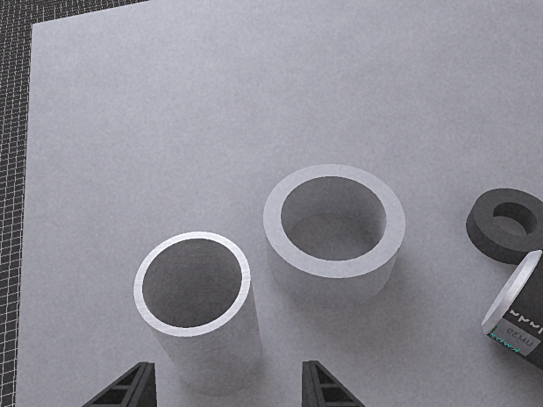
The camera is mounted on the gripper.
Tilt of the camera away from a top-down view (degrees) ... 38
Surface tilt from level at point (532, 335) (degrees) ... 65
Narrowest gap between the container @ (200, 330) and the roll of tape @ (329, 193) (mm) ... 36
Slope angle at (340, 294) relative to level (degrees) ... 90
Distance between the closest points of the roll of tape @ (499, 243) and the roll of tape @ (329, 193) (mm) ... 63
